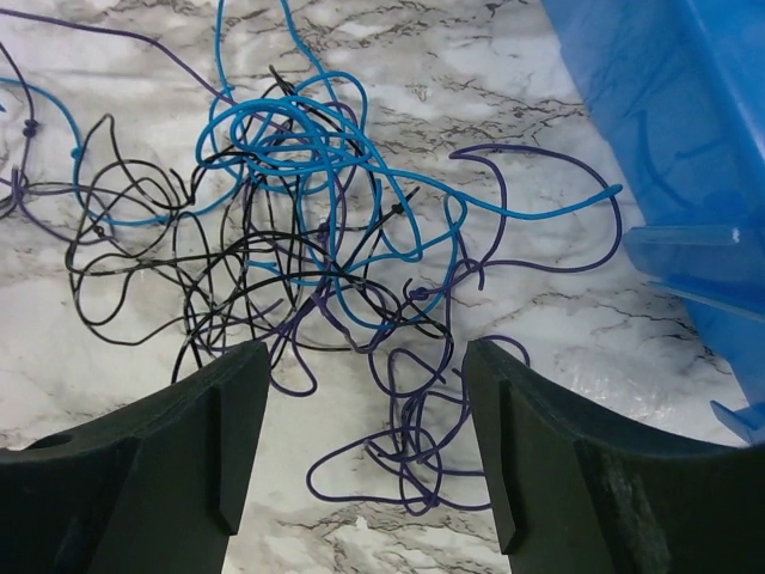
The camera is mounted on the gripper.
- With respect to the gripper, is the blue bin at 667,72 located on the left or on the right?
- right
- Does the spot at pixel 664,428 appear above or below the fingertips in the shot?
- below
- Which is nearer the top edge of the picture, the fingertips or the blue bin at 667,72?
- the blue bin at 667,72
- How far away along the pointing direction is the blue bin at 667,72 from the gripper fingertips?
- 22 mm
